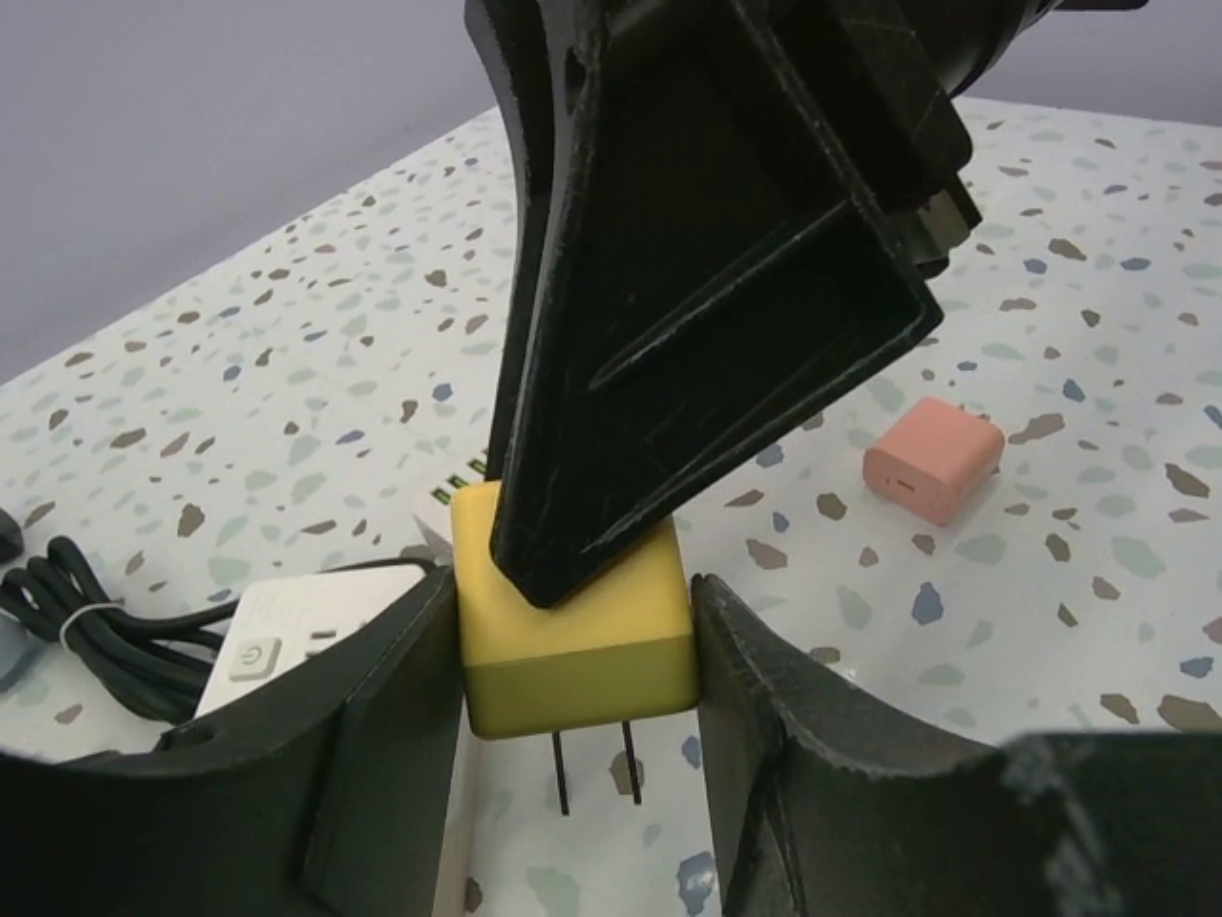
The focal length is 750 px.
* **distance between the pink charger at pixel (930,459) and the yellow plug at pixel (573,640) (inches):** 9.0
* **the pink charger real width (inches):** 1.7
* **the pink charger/the yellow plug farther from lens:** pink charger
